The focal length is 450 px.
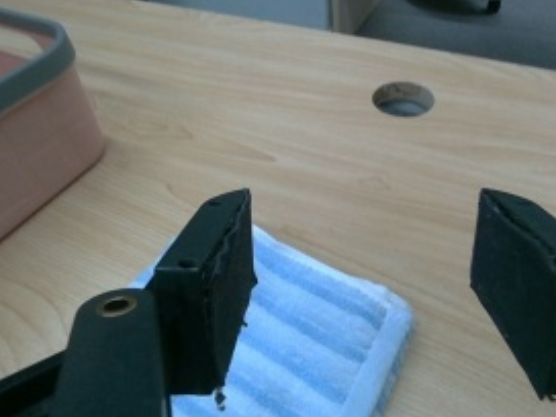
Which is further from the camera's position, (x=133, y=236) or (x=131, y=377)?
(x=133, y=236)

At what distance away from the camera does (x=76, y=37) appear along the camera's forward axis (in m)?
0.475

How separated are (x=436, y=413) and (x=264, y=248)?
0.110 meters

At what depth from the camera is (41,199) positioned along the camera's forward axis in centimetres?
30.3

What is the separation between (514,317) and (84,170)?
0.309 metres

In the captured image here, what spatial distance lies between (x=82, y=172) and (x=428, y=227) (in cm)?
23.7

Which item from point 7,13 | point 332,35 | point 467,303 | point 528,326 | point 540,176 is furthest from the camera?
point 332,35

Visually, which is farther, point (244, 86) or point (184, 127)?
point (244, 86)

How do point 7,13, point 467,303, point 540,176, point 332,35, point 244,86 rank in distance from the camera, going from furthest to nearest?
point 332,35, point 244,86, point 7,13, point 540,176, point 467,303

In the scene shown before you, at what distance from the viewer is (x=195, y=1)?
159.4 centimetres

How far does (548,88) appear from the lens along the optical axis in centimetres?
33.3

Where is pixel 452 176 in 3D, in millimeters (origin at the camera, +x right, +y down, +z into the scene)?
(115, -21, 281)

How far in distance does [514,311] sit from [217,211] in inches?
2.41

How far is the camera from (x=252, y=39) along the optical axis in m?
0.434

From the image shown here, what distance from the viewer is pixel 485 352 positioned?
0.668 ft

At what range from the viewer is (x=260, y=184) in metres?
0.298

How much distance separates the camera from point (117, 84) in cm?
40.4

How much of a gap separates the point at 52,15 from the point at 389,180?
449 mm

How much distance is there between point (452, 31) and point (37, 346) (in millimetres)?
1649

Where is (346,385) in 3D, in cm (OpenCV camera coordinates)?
(2.9, 7.4, 18.6)

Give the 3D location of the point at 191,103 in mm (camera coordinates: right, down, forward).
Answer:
(-70, -87, 372)

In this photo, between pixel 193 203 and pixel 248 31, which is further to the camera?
pixel 248 31

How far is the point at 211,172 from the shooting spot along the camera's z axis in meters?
0.312
